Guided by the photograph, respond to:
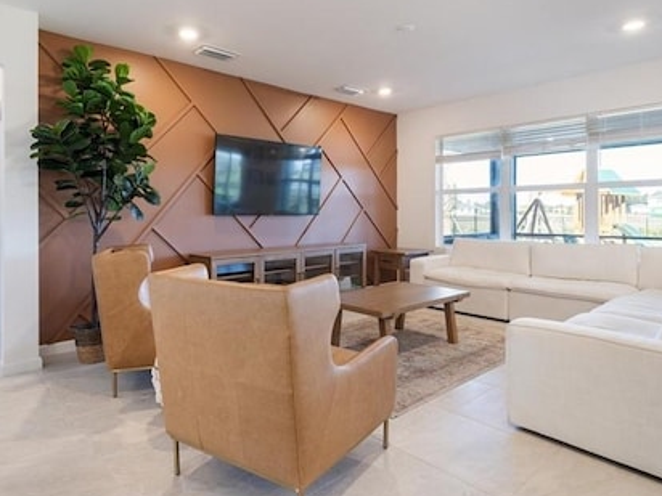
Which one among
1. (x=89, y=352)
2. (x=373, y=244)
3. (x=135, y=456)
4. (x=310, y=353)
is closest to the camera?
(x=310, y=353)

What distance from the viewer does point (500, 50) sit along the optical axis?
13.1 ft

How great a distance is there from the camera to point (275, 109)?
502cm

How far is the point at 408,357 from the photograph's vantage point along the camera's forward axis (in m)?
3.52

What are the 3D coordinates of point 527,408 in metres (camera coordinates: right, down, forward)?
(1.01, 0.82, 2.38)

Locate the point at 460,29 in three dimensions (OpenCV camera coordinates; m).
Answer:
(1.05, -1.79, 3.50)

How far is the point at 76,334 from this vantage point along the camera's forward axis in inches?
128

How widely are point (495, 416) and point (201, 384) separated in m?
1.73

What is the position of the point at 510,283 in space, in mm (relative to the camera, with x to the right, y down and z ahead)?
(1820, 345, 4600)

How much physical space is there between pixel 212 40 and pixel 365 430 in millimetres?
3281

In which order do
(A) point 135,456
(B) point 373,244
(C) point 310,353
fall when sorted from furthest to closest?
(B) point 373,244 > (A) point 135,456 > (C) point 310,353

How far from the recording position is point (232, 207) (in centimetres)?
459

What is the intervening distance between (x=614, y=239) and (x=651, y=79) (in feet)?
5.43

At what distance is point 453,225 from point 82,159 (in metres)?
4.76

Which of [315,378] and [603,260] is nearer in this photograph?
[315,378]

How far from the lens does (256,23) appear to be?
3.29 metres

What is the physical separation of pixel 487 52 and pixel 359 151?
2372mm

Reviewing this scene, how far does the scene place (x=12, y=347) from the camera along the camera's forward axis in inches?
121

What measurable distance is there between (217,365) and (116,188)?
2180mm

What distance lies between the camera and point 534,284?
4454mm

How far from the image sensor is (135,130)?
3.19 meters

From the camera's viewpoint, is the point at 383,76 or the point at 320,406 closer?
the point at 320,406

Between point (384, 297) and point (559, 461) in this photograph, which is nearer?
point (559, 461)
